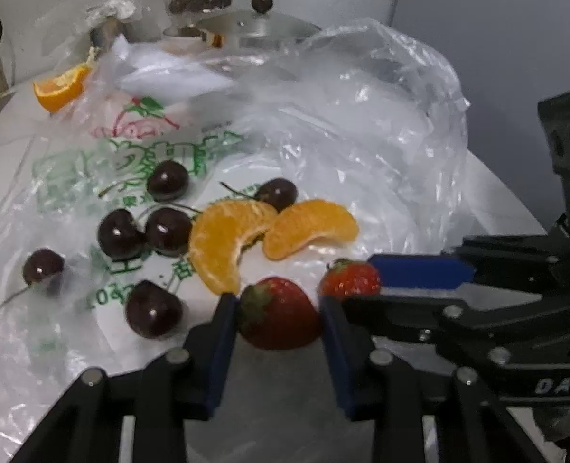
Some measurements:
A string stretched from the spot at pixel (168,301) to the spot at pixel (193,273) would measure 34 mm.
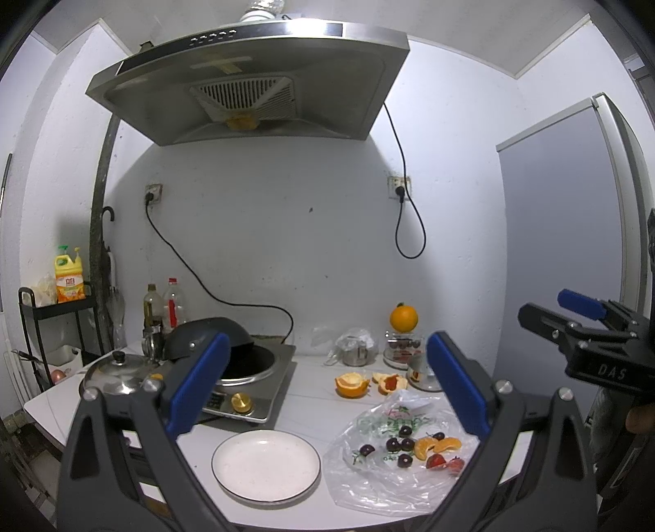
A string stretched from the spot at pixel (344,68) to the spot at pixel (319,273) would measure 667 mm.
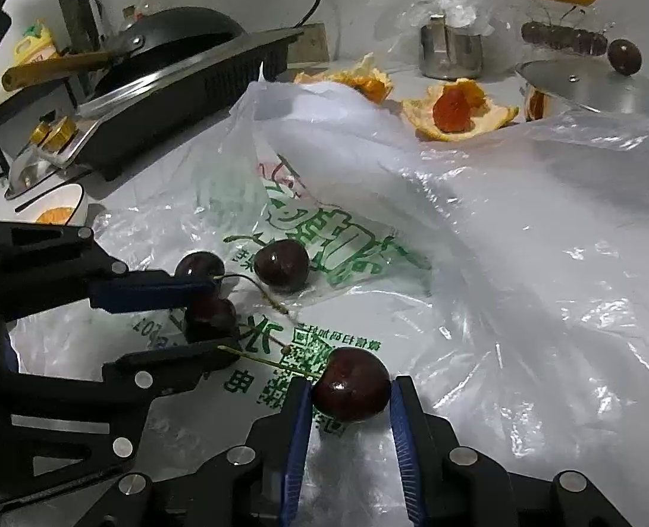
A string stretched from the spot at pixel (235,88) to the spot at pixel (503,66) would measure 371 mm.
